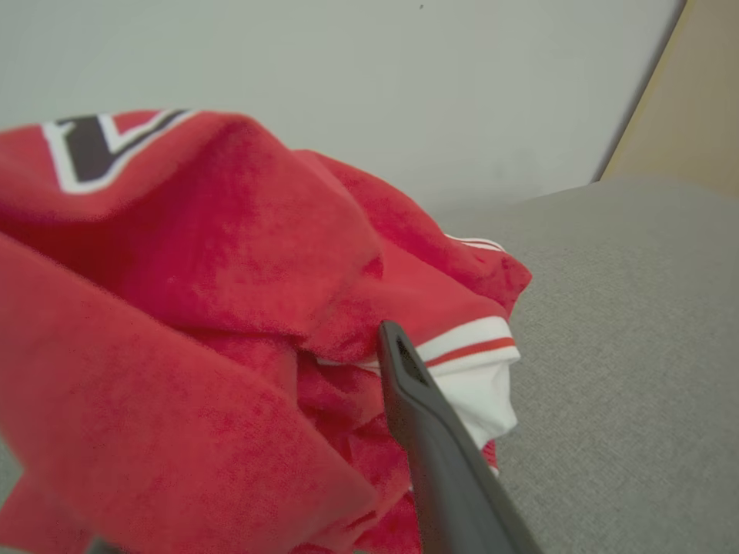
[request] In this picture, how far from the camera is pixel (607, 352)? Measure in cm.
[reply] roughly 23.9 cm
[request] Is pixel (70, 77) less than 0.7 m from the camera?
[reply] yes
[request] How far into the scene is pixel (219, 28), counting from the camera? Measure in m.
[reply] roughly 0.377 m
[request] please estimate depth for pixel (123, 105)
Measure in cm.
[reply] roughly 35.7 cm
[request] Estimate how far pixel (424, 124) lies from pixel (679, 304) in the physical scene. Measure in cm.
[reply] roughly 43.0 cm
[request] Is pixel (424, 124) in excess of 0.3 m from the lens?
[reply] yes
